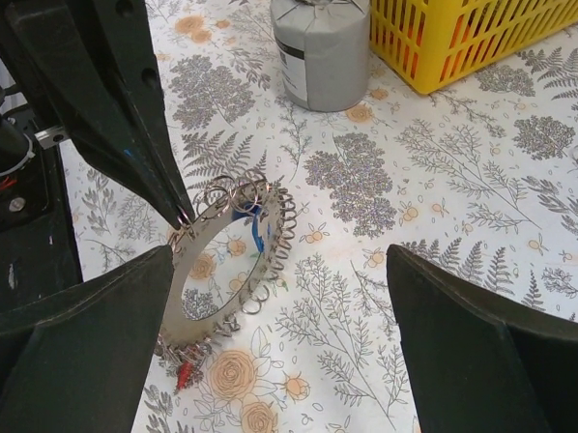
[request] Quick sanity check: is the red key at x=183, y=376 closer than 30 centimeters to the end effector tips? Answer yes or no.
[reply] yes
